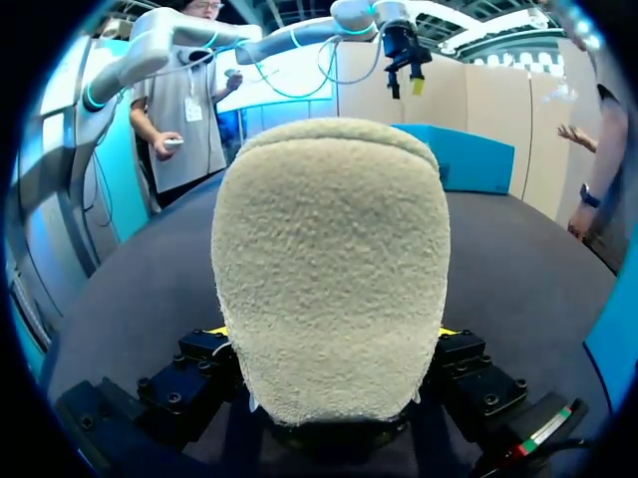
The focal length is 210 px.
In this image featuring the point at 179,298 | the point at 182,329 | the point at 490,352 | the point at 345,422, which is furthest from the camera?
the point at 179,298

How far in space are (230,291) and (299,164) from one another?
1.54 inches

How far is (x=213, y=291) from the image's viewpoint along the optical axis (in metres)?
0.171

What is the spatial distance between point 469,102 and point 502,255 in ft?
7.958

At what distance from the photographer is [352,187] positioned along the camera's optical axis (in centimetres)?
4.7

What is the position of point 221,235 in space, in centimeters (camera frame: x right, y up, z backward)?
(-3.1, 0.3, -5.2)

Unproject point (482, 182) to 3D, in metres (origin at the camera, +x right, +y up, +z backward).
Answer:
(0.369, 0.153, -0.406)

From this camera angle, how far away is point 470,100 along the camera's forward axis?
1.509 metres

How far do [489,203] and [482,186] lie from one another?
0.289ft

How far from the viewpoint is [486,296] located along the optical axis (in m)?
0.149

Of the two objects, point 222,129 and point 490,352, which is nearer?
point 490,352

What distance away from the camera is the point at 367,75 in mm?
1477

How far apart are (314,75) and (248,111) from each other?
693 millimetres

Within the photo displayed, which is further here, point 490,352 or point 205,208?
point 205,208

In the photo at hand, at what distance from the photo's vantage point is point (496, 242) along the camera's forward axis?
0.224 meters

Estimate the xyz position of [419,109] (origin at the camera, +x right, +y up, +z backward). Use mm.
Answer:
(856, 1353, -1646)

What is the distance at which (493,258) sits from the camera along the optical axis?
194 mm

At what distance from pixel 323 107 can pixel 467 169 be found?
1.709 meters

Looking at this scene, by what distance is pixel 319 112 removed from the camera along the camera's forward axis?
1.662 m

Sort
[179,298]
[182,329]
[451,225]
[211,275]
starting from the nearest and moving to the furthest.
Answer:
[182,329] < [179,298] < [211,275] < [451,225]

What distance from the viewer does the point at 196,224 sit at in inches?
12.04

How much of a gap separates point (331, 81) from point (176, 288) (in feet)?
6.556

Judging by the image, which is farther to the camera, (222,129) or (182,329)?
(222,129)
